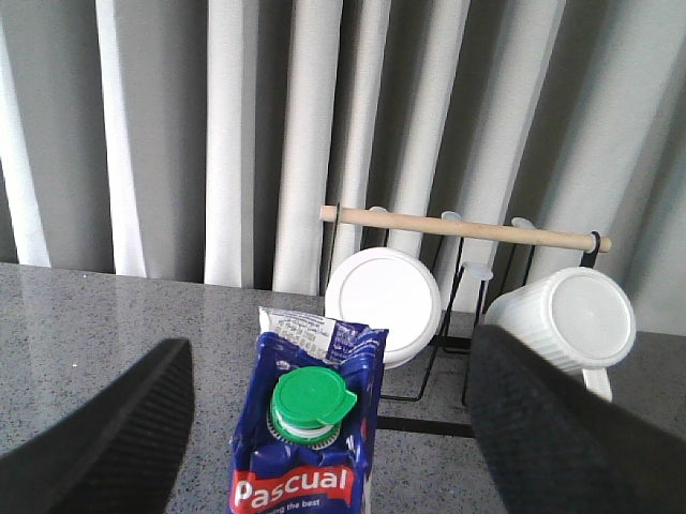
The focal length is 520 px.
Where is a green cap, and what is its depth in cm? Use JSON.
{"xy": [311, 398], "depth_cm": 21.8}
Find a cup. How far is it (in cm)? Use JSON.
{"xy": [572, 316], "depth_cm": 38.8}
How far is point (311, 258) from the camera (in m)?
0.628
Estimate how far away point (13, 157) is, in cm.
56.5
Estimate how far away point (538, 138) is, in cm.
57.9
